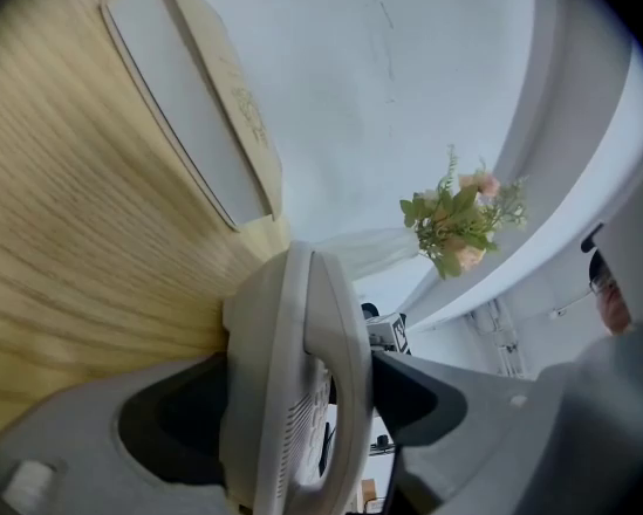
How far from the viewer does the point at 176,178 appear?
3.47 inches

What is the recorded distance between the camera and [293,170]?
0.312 metres

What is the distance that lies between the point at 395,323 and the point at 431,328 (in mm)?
3392

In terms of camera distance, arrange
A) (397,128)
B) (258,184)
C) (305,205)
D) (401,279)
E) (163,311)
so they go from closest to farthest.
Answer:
(163,311) < (258,184) < (397,128) < (305,205) < (401,279)

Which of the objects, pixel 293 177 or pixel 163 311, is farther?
pixel 293 177

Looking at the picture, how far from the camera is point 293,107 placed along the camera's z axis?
221 mm

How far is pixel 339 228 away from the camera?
47.7 cm

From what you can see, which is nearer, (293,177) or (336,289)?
(336,289)

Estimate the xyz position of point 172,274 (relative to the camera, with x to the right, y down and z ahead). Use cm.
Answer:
(-7.9, 0.8, 7.6)

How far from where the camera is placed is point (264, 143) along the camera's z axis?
0.155 m

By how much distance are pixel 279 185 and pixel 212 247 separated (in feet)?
0.338

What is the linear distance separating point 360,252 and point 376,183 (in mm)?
215

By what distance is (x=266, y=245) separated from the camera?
241 millimetres

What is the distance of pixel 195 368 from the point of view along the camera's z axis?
5.4cm

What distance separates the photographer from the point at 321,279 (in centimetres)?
7.8

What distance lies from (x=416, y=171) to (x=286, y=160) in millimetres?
281

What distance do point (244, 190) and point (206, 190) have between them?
30mm

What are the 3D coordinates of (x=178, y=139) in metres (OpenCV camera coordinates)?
(-0.094, -0.082, 0.086)

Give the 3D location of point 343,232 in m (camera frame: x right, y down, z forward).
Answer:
(0.062, -0.071, 0.493)

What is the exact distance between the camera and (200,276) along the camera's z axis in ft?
0.322

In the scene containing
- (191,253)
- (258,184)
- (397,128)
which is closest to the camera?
(191,253)

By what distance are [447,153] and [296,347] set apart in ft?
1.549
